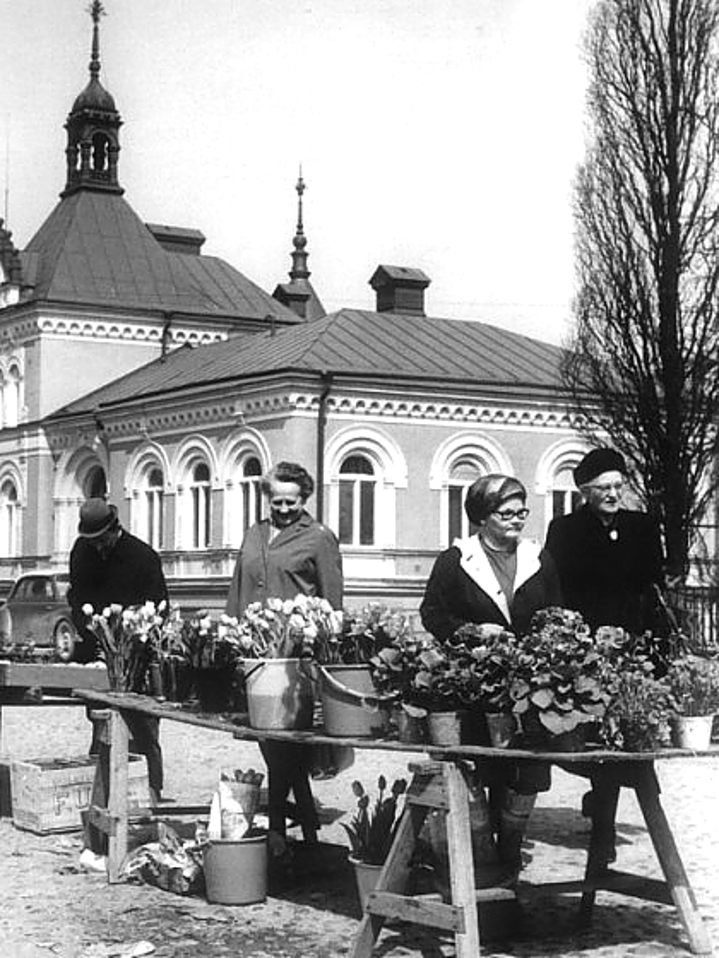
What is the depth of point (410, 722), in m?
5.867
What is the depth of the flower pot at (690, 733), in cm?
583.2
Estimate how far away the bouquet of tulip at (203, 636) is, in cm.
701.6
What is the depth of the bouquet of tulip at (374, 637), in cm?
638.3
